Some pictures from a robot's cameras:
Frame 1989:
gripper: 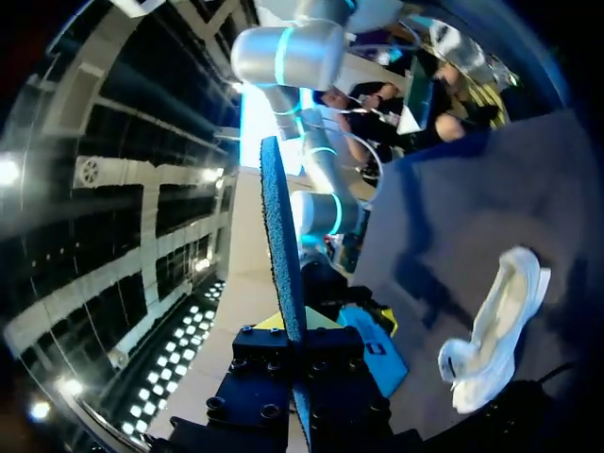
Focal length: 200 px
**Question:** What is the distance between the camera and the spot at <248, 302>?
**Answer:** About 8.3 feet

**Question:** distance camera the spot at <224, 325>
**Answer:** About 7.5 feet

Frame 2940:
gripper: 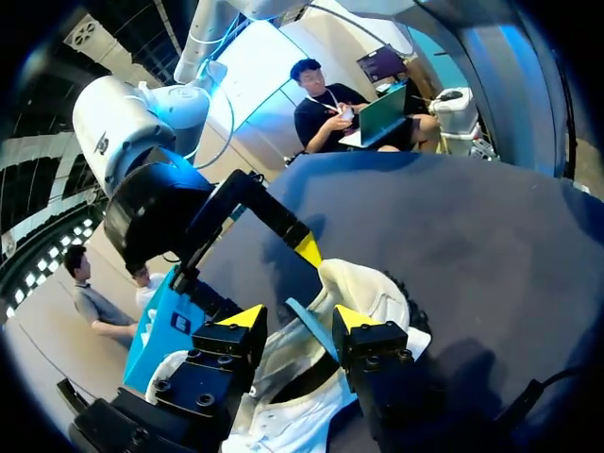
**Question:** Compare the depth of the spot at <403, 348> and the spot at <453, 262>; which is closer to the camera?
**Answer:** The spot at <403, 348>

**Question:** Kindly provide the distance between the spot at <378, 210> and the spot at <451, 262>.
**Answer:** About 0.5 feet

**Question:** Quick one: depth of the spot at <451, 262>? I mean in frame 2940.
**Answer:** About 0.6 feet

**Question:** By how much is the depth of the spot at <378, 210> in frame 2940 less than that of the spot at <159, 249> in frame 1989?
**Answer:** 13.5 feet

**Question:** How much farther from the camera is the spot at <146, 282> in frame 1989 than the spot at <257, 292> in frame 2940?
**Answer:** 11.5 feet

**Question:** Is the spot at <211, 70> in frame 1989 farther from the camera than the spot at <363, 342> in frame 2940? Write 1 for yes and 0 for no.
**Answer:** 1

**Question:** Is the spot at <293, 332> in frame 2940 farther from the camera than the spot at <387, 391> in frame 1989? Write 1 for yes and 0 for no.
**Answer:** 0

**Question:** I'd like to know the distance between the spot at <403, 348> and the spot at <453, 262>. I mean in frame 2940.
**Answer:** About 0.5 feet

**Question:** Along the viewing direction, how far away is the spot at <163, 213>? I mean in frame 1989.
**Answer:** About 14.4 feet

